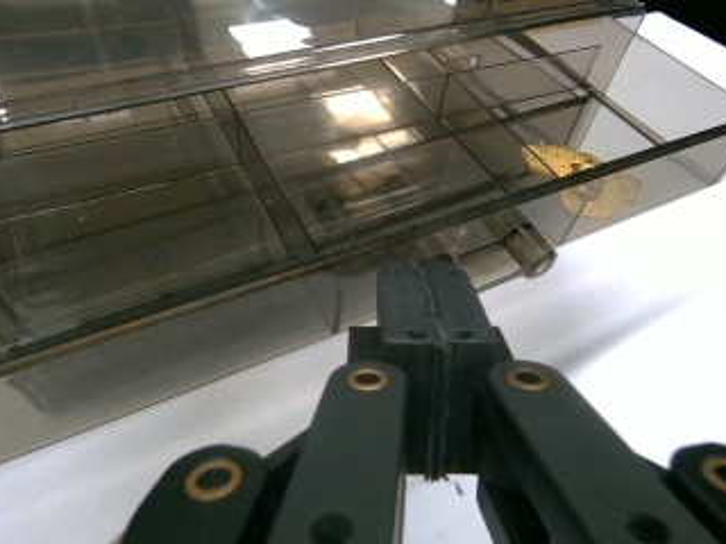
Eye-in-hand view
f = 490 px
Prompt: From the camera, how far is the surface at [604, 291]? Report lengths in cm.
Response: The surface at [604, 291] sits about 22.7 centimeters away.

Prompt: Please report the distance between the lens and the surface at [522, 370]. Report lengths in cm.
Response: Its depth is about 7.4 centimeters.

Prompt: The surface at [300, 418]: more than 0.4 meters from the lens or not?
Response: Nope

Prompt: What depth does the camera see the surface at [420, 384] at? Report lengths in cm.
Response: Estimated at 8.0 centimeters.

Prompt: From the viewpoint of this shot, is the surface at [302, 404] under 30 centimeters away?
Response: Yep

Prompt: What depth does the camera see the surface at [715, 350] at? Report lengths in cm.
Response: Somewhere near 21.0 centimeters.

